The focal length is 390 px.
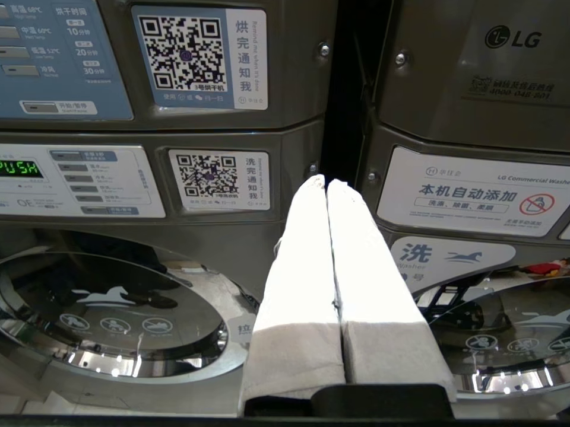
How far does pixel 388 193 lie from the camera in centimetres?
42.3

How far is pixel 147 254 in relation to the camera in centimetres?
54.1

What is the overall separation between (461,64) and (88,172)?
36.1 centimetres

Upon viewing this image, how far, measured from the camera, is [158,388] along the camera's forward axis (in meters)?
0.940

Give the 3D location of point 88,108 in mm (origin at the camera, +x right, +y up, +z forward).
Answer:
(-172, 92, 343)

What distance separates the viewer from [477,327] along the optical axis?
0.656 m

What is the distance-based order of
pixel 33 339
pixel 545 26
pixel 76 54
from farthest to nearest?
pixel 33 339 > pixel 76 54 > pixel 545 26

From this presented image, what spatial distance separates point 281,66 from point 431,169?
0.584 ft

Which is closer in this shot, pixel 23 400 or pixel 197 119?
pixel 197 119

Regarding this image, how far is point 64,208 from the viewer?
44.3cm

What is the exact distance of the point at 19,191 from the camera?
0.426m

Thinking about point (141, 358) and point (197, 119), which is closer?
point (197, 119)

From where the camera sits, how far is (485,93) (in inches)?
12.38

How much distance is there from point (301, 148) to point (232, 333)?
0.419m

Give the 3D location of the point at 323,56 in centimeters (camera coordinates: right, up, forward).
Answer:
(3.3, 13.2, 32.9)

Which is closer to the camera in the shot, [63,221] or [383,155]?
[383,155]

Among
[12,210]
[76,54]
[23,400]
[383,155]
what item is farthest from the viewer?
[23,400]

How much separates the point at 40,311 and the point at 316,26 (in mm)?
677

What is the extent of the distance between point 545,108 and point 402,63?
0.123 metres

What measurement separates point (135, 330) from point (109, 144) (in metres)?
0.463

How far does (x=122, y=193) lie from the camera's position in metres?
0.425

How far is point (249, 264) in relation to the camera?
1.756 ft

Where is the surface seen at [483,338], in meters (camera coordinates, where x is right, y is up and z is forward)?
(0.351, -0.221, 0.681)
